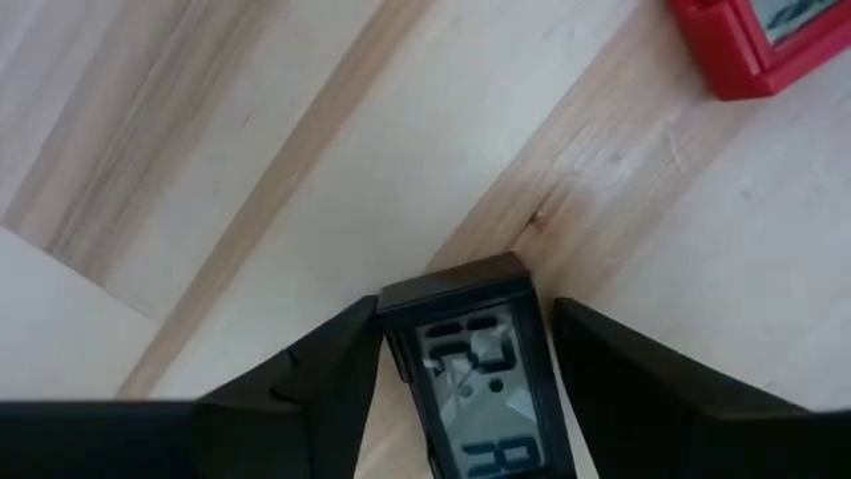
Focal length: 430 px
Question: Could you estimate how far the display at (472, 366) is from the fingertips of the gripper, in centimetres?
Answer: The distance separating the display at (472, 366) from the fingertips is 2.6 centimetres.

